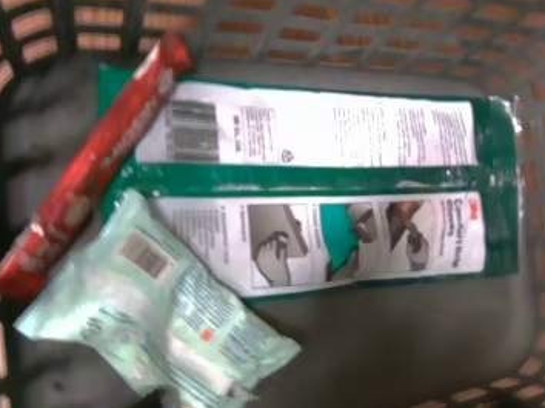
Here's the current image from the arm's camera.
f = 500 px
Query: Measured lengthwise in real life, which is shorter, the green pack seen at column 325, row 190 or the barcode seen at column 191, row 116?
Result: barcode
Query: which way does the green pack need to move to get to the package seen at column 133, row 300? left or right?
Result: left
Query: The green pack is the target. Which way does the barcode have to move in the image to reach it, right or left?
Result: right
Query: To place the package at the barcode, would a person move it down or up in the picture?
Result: up
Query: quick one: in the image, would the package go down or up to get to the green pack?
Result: up
